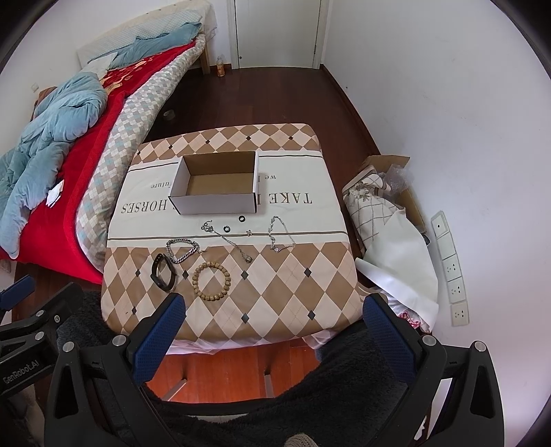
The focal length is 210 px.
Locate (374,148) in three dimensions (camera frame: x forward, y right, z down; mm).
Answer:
(1122, 614, -523)

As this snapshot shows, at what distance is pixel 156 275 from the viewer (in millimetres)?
365

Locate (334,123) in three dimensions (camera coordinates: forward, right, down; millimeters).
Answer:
(1300, 422, -767)

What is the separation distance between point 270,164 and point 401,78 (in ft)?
2.86

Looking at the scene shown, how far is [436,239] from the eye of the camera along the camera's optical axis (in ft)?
2.21

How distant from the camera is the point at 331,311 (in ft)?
1.22

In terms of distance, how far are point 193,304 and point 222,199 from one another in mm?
212

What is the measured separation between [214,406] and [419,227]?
3.053 feet

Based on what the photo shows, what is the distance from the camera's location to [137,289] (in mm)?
374

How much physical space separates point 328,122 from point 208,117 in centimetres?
85.2

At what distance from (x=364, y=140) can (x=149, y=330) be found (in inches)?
58.96

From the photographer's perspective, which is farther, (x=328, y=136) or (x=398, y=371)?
(x=328, y=136)

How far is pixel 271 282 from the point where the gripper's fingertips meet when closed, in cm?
27.1

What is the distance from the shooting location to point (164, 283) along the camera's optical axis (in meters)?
0.38

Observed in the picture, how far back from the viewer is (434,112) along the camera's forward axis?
1.840 feet

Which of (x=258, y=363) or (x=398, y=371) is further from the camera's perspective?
(x=258, y=363)

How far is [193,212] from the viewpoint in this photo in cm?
44.4

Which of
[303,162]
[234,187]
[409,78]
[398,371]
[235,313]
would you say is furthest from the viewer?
[409,78]

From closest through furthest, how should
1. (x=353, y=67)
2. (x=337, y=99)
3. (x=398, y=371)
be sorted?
(x=398, y=371)
(x=353, y=67)
(x=337, y=99)

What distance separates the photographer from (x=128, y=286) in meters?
0.38

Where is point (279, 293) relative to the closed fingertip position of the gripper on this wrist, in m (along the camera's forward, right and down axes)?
(0.256, 0.009, 0.074)

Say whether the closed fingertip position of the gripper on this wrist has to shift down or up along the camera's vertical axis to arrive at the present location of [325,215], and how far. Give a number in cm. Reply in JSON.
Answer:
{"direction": "up", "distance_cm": 7.7}

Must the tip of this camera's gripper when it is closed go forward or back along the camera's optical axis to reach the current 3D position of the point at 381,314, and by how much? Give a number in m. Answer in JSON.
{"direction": "back", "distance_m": 0.043}

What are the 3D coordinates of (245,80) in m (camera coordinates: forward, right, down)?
(1.579, -0.261, -1.412)

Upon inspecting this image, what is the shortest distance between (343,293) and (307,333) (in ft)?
0.34

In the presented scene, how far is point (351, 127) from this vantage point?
129.4 centimetres
